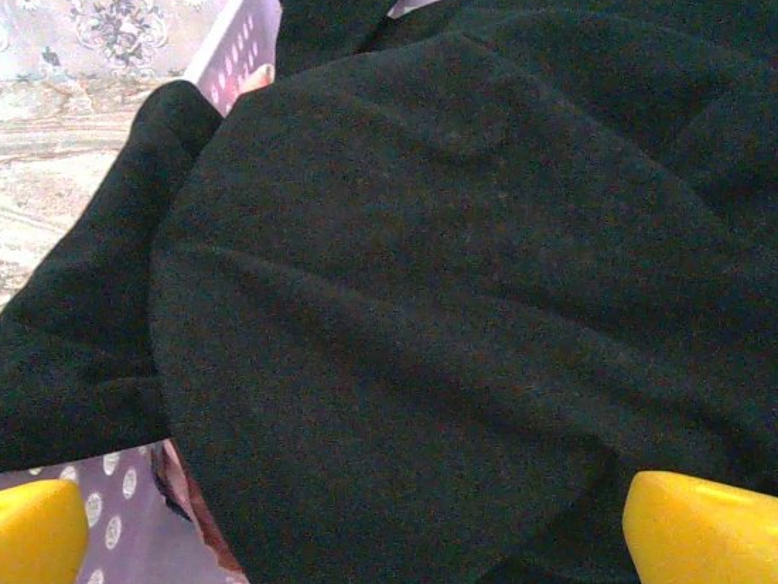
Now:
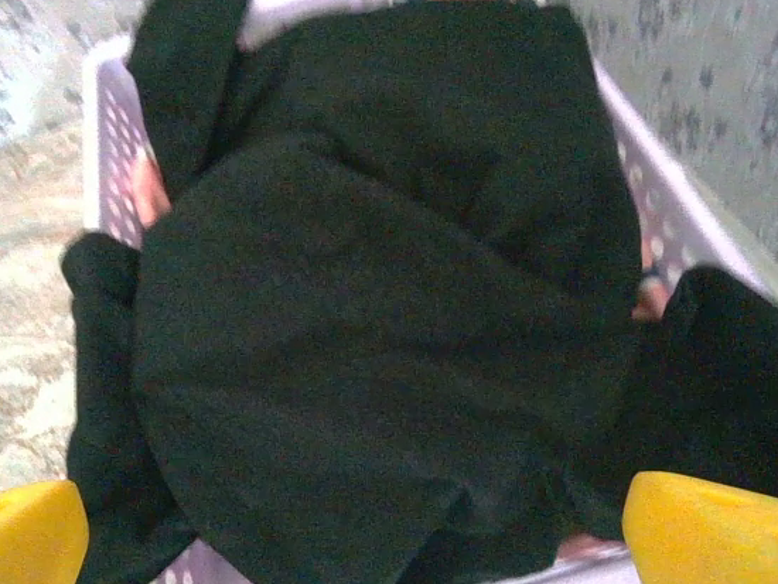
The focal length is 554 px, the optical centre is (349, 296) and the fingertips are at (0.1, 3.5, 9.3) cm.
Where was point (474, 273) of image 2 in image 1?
[663, 218]
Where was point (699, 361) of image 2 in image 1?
out of view
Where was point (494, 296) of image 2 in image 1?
[682, 250]
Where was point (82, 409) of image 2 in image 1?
[85, 220]
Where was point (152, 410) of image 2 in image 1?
[171, 259]
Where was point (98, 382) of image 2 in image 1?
[118, 199]
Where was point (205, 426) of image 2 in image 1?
[231, 290]
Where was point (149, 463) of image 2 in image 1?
[139, 312]
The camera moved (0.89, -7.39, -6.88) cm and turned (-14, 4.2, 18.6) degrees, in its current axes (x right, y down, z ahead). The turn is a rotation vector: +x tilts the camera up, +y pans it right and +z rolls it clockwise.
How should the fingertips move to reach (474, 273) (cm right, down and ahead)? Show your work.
In image 1: (663, 218)
Lens distortion: small
Corrected for the turn = (663, 218) rotated by (14, -4.2, -18.6) degrees = (572, -18)
Shift in y = -18 - 273 = -291 px
Pixels from centre = -18 - 296 = -314 px
Depth = (focal length * move down - pixels from centre * move ahead) / shift = (554 * (-7.39) - (-314) * (-6.88)) / (-291) = (-4094.06 - 2160.32) / (-291) = -6254.38 / (-291) = 21.5 cm
Right of the camera = (x - centre x) * depth / focal length = (474 - 349) * 21.5 / 554 = 4.9 cm
Down from the camera = (y - centre y) * depth / focal length = (273 - 296) * 21.5 / 554 = -0.9 cm
Offset = (right, down, depth) - fingertips = (4.9, -0.9, 21.5) - (0.1, 3.5, 9.3) = (4.8, -4.4, 12.2) cm
Is that point where the fingertips would close? no
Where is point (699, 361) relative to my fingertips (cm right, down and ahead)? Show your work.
In image 1: out of view, so can't triangulate
Depth by eye ~ 19.7 cm
Right of the camera ~ 12.6 cm
Down from the camera ~ 2.3 cm
Offset = (right, down, depth) - fingertips = (12.6, 2.3, 19.7) - (0.1, 3.5, 9.3) = (12.5, -1.2, 10.4) cm
Is that point where the fingertips would close? no
